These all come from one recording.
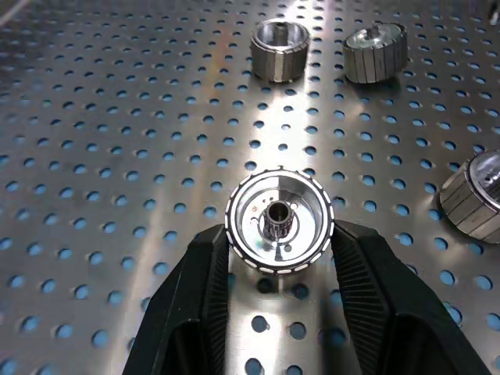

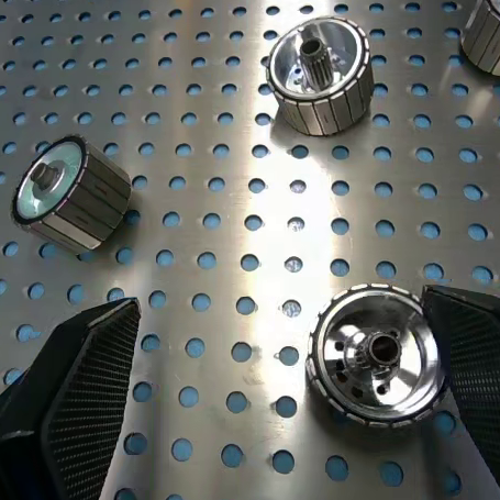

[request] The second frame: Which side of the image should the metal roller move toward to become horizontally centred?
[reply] right
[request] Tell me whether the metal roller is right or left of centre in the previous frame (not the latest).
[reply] right
